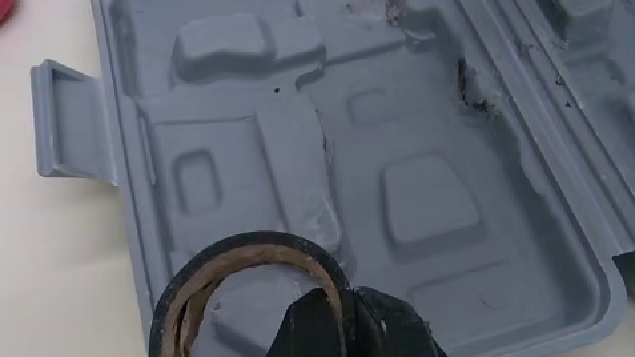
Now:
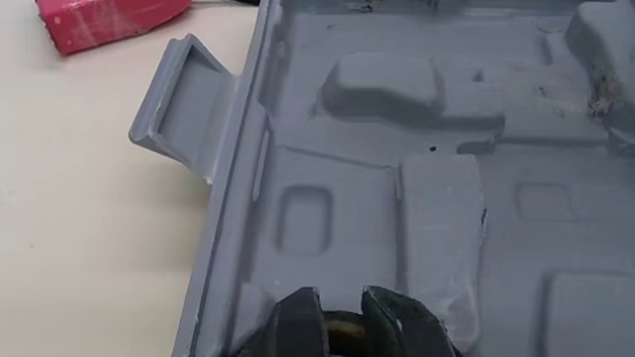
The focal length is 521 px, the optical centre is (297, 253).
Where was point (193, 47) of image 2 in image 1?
[54, 70]
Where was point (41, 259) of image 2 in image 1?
[3, 283]
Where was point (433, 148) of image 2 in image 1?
[277, 89]
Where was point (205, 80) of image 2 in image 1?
[75, 93]
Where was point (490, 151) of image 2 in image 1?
[321, 75]
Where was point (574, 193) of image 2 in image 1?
[389, 96]
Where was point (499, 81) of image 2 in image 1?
[314, 8]
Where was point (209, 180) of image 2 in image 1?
[114, 183]
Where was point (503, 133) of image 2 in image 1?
[327, 58]
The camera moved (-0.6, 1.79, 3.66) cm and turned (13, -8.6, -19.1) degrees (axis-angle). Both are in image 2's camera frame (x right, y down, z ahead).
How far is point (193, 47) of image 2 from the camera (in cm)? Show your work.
Same point in image 1: (54, 70)
Lens distortion: small
Corrected for the turn = (54, 70) rotated by (-13, 8.6, 19.1) degrees = (200, 150)
Shift in y = 150 - 47 = 103 px
Pixels from centre = 150 - 253 = -103 px
Depth = (focal length × move down - pixels from centre × move ahead) / shift = (521 × 1.79 - (-103) × 3.66) / 103 = (932.59 - (-376.98)) / 103 = 1309.57 / 103 = 12.7 cm
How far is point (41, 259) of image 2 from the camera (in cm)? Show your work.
Same point in image 1: (3, 283)
Lens distortion: small
Corrected for the turn = (3, 283) rotated by (-13, 8.6, 19.1) degrees = (81, 315)
Shift in y = 315 - 259 = 56 px
Pixels from centre = 315 - 253 = 62 px
Depth = (focal length × move down - pixels from centre × move ahead) / shift = (521 × 1.79 - 62 × 3.66) / 56 = (932.59 - 226.92) / 56 = 705.67 / 56 = 12.6 cm
